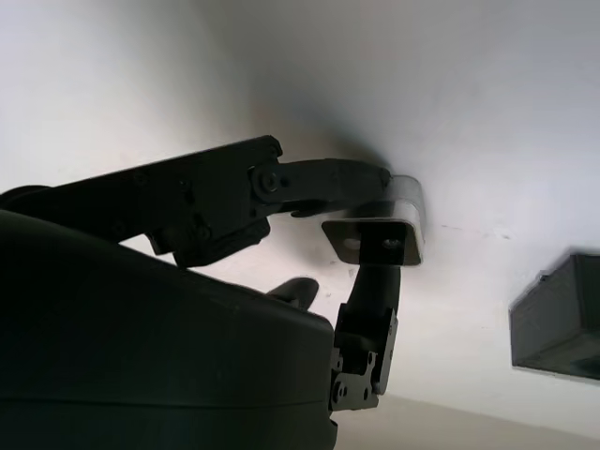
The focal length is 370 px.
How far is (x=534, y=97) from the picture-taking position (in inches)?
4.28

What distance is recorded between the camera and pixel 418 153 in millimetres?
139

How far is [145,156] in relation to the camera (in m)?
0.184

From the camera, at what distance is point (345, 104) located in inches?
5.04

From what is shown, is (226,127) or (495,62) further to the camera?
(226,127)

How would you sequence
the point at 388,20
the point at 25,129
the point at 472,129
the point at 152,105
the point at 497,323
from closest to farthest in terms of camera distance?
1. the point at 388,20
2. the point at 472,129
3. the point at 152,105
4. the point at 25,129
5. the point at 497,323

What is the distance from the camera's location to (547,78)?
10.3 cm

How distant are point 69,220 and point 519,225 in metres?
0.166

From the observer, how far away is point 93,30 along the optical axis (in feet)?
0.413

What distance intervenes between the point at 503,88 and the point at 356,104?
0.045 m

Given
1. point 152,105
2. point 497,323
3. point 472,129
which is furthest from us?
point 497,323

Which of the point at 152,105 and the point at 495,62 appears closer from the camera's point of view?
the point at 495,62

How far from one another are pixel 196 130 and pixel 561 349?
198 millimetres

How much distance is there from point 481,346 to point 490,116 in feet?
0.791

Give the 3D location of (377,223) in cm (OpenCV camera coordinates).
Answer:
(2.6, -0.1, 13.5)

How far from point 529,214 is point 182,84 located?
0.488 ft

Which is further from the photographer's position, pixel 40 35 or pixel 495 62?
pixel 40 35

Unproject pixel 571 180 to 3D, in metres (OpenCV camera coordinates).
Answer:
(0.096, -0.017, 0.133)

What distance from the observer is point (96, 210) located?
70 millimetres

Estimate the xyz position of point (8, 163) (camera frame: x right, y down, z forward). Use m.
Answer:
(-0.183, -0.038, 0.224)

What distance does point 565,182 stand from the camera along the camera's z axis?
13.4 centimetres

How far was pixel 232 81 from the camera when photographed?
0.131 meters
